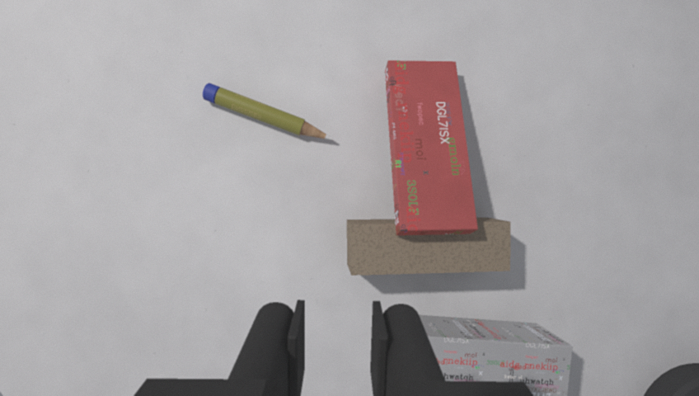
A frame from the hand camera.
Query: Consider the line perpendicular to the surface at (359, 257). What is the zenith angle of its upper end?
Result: Around 0 deg.
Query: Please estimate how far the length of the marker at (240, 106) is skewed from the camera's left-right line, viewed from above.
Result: Around 20 deg.
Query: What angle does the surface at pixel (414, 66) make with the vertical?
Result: Around 71 deg.
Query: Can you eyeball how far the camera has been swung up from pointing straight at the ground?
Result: Around 5 deg.
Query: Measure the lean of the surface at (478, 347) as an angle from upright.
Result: Around 90 deg.
